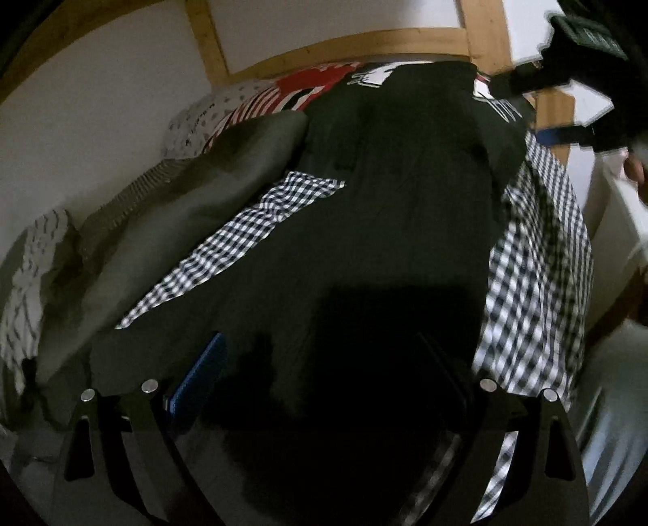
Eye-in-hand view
The range offset of the surface at 261,65 beyond the surface at 216,358 is 58.5cm.
The depth of the surface at 243,65 is 71.4cm.
Of the two, the surface at 190,410 and the surface at 179,116, the one nearest the camera is the surface at 190,410.
The distance from the camera to the surface at 136,178 is 78.8cm.
The depth of the surface at 152,441 is 4.0cm.
The distance of the surface at 216,358 from the surface at 136,178 is about 109.0cm.
